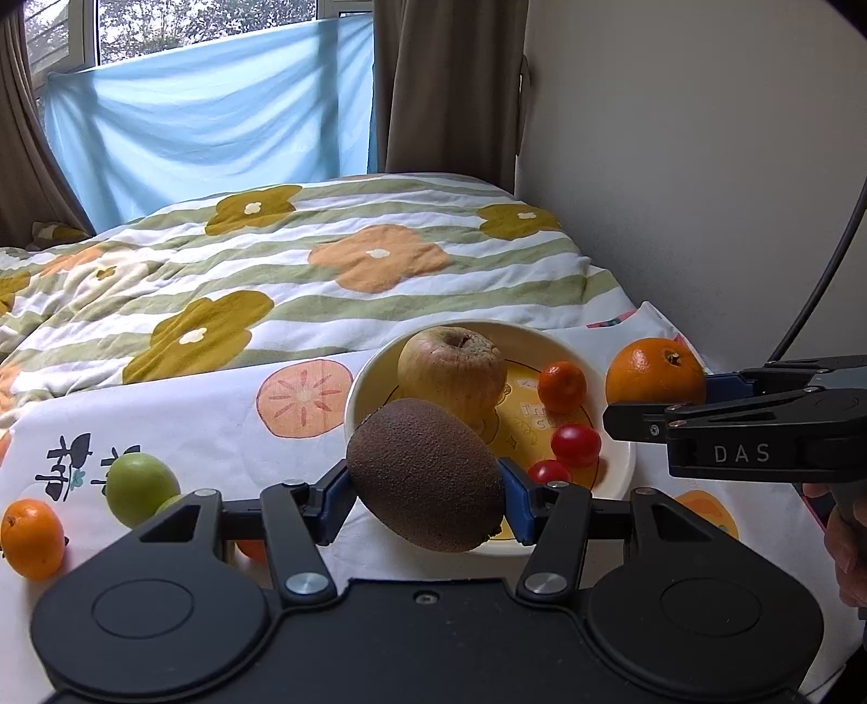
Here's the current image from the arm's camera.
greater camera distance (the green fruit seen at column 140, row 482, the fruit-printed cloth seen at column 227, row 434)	The fruit-printed cloth
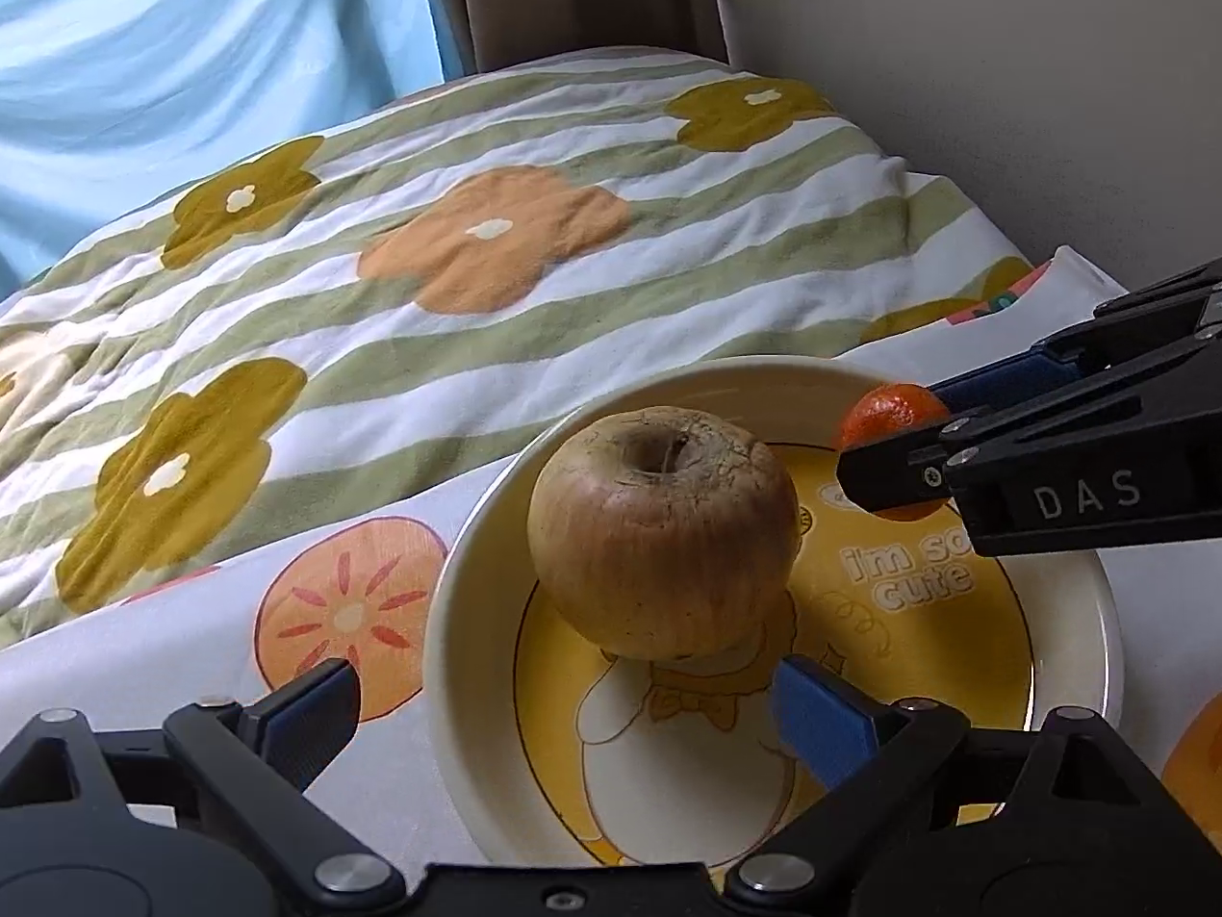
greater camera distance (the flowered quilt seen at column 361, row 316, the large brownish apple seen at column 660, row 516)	The flowered quilt
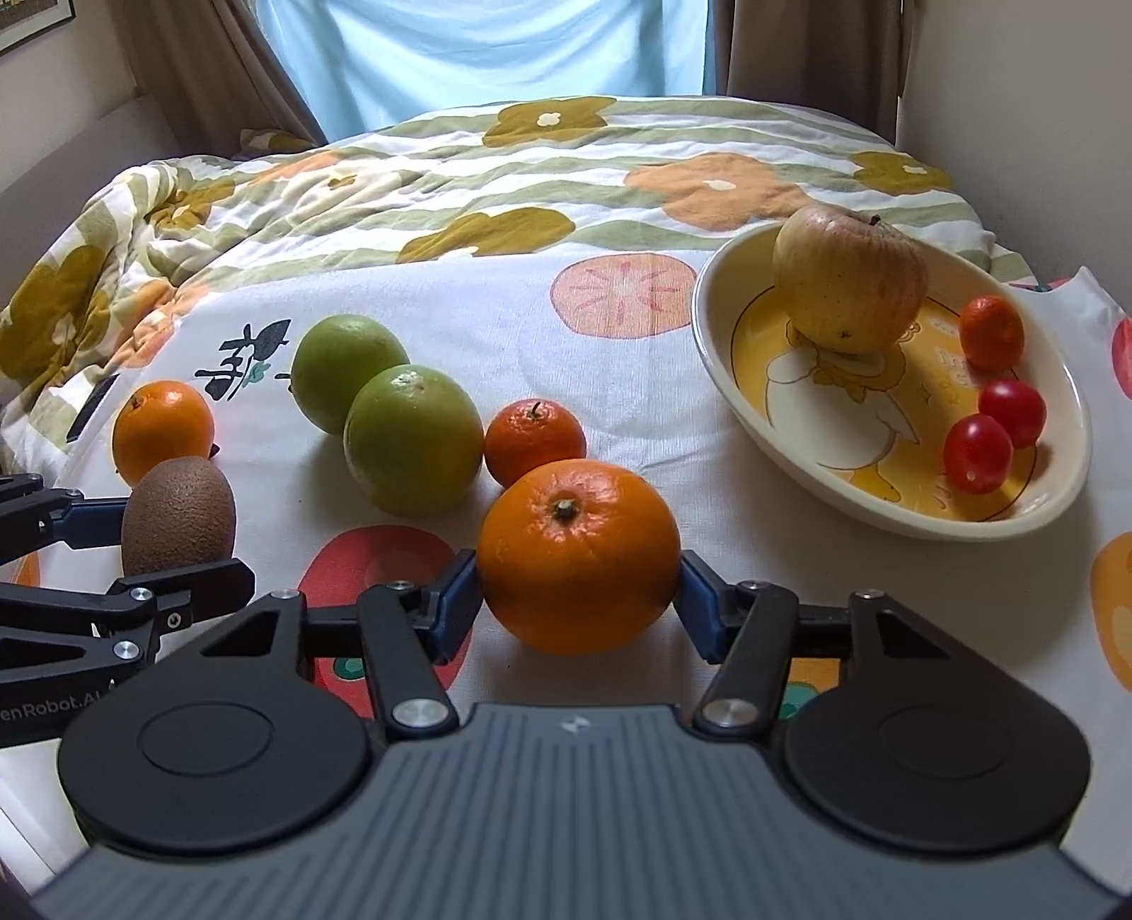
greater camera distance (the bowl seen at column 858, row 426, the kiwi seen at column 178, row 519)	The bowl
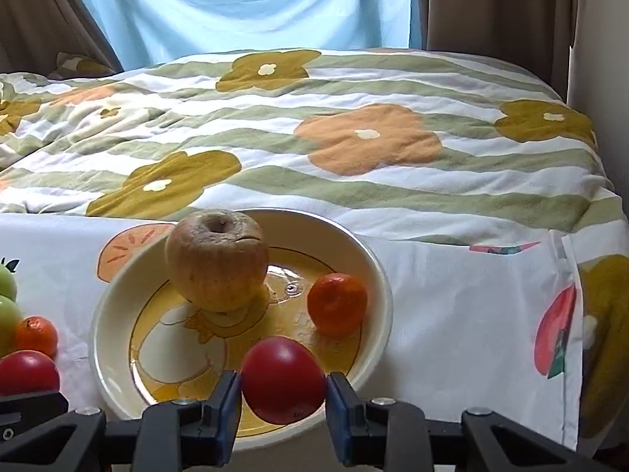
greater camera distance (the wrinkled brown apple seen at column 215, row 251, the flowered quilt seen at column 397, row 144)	The flowered quilt
